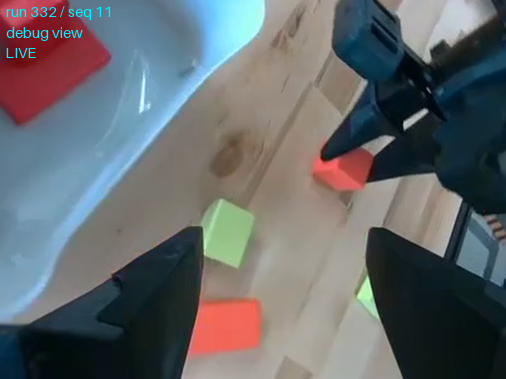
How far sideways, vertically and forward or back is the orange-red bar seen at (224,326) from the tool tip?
Left by 0.030 metres, then down by 0.117 metres, then forward by 0.108 metres
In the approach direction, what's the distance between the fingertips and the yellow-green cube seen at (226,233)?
0.132 metres
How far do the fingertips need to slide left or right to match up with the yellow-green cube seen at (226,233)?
Left by 0.029 metres
